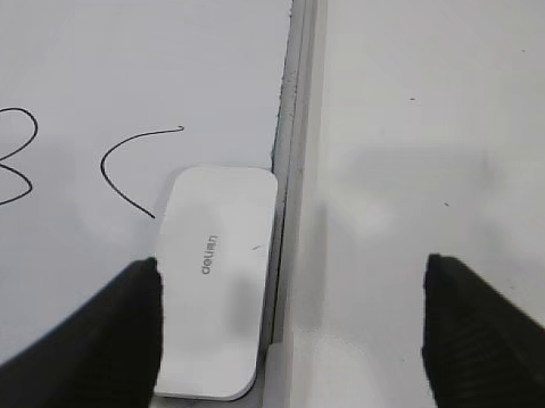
1. From this vantage point, how far off is the surface at <288, 327>, in inches? A rough figure will do.
13
2. how far is the eraser at <215, 276> from the surface at <23, 169> in real life
Report lengths in inches. A rough figure will do.
7
3. For the log: distance between the surface at <389, 299> and the surface at <451, 376>, in inches? A rough figure will do.
9
4. Say how far the surface at <8, 84> is from the surface at <357, 260>. Report lengths in inches. A rough figure will do.
11
5. Would the eraser at <215, 276> be more than 30 inches from the camera in this shot? (Y/N)
N
6. how far away is the surface at <389, 299> from the camera in this shot
Report lengths in inches. A rough figure will do.
13
